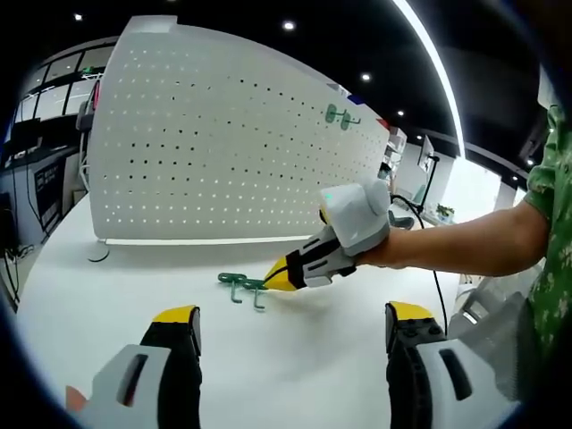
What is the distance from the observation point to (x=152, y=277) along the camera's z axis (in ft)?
0.715

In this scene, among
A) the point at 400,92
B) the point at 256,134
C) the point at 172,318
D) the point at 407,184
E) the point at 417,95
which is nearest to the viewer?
the point at 172,318

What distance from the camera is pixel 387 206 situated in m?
0.175

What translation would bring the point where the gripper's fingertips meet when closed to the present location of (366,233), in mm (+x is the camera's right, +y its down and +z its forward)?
(83, -35, 63)

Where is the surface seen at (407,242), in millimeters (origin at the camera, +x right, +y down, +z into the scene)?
(144, 29, 201)

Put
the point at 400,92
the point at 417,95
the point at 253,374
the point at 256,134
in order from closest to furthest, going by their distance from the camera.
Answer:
the point at 253,374, the point at 256,134, the point at 417,95, the point at 400,92

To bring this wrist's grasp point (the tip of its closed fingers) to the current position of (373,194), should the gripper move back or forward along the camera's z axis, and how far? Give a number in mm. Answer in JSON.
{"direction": "forward", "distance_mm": 41}

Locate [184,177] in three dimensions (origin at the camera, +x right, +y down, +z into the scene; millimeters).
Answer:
(-175, -68, 271)

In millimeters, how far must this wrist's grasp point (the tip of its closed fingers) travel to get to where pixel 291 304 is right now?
164

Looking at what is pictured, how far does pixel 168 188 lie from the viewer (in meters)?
0.263

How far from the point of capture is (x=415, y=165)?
4.473m

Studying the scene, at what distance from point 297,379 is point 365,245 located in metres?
0.171

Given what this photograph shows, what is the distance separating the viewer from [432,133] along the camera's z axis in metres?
3.550

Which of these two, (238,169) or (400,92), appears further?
(400,92)

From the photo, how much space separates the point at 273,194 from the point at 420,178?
5.531m

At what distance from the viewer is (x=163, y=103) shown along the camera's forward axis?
196 mm

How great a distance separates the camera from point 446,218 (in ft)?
9.013

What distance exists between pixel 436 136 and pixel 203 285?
18.552 ft

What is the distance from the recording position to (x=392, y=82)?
2.424 m

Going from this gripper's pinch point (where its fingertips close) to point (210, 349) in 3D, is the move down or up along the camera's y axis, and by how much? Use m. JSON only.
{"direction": "down", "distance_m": 0.095}

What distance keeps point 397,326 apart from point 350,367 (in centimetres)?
16.7

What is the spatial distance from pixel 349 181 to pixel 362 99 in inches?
165.86

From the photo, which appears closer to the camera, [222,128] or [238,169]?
[222,128]

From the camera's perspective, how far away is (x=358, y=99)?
344.9cm

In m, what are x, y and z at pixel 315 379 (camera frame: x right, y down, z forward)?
(0.029, 0.181, 0.155)

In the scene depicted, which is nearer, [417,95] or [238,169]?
[238,169]

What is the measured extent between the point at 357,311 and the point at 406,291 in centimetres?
18.0
